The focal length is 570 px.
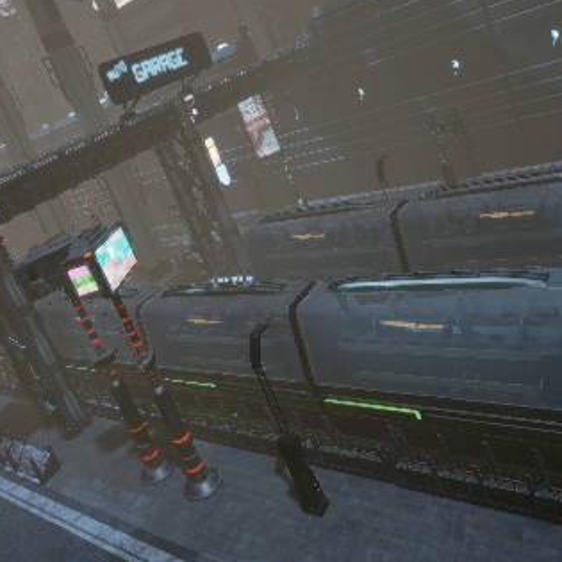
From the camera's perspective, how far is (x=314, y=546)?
1706cm

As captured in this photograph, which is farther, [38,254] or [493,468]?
[38,254]

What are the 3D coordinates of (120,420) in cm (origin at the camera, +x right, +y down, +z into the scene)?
(-736, 608, 2623)

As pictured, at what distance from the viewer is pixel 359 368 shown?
21220 mm

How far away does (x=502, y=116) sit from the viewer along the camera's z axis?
3578 cm

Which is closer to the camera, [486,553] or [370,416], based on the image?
[486,553]

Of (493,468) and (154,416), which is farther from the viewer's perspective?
(154,416)

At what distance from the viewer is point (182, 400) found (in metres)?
24.3

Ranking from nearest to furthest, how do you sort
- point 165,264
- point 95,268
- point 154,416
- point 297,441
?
point 95,268
point 297,441
point 154,416
point 165,264

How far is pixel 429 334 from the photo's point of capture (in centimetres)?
1837

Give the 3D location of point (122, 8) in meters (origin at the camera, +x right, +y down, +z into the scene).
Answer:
(-18.28, -31.44, 59.99)

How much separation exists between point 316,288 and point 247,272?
15036 mm

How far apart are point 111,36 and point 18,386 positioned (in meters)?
36.2

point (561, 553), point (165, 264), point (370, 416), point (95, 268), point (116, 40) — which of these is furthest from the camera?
point (116, 40)

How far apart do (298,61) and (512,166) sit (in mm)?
16070

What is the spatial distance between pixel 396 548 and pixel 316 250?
42.3 feet

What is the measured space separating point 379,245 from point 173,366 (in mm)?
10067

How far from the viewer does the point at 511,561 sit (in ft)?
49.3

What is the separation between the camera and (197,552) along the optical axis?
18.2 meters

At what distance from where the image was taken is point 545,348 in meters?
15.8

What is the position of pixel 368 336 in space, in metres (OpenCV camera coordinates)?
(2.54, 1.53, 18.47)

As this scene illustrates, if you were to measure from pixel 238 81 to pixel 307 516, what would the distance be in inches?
1022

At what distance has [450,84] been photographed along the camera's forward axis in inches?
1433
